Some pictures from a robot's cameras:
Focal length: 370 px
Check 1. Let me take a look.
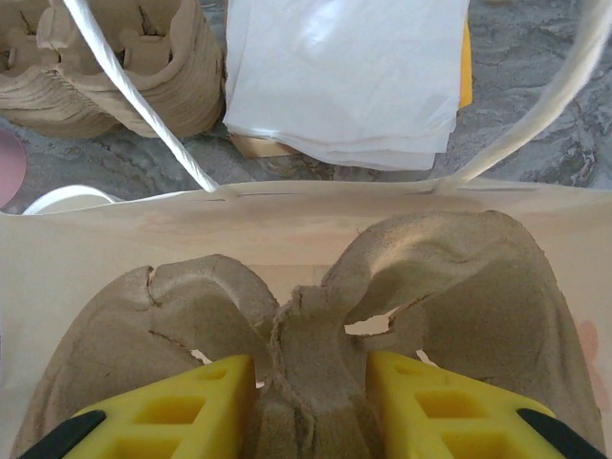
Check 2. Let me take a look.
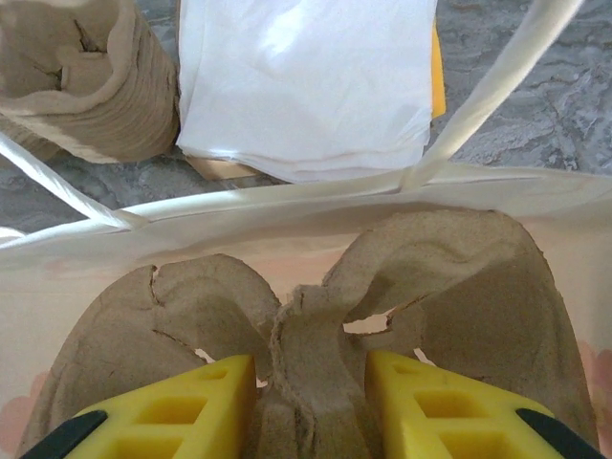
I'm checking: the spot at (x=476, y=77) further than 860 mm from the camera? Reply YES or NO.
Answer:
NO
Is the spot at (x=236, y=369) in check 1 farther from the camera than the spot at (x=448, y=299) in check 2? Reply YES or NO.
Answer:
NO
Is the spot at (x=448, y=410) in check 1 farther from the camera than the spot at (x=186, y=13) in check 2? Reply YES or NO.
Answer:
NO
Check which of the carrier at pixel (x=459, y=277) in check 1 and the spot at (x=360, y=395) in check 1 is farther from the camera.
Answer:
carrier at pixel (x=459, y=277) in check 1
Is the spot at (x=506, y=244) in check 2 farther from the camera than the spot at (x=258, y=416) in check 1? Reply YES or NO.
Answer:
YES
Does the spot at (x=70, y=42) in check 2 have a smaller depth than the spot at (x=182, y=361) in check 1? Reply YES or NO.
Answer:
NO
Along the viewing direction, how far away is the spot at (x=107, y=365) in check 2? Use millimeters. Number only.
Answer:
105
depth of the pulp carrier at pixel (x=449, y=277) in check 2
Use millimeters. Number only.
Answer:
107
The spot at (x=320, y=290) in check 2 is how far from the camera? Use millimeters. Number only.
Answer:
86
